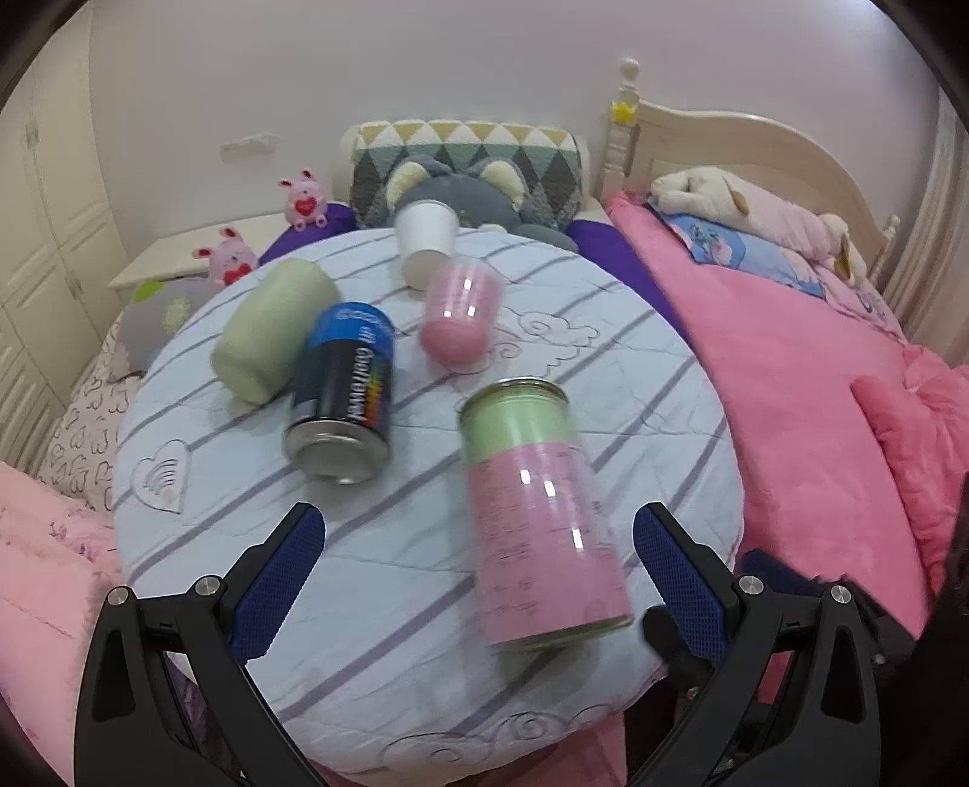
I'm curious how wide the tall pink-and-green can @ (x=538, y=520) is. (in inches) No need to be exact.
2in.
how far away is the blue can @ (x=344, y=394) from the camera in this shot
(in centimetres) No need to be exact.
19cm.
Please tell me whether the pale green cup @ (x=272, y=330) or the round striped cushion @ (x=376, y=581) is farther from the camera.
The pale green cup.
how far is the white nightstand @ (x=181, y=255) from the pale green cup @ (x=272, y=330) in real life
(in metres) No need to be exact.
1.31m.
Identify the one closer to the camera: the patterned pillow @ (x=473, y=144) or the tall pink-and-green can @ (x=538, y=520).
The tall pink-and-green can.
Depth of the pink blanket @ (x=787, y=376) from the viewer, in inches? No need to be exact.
21in.
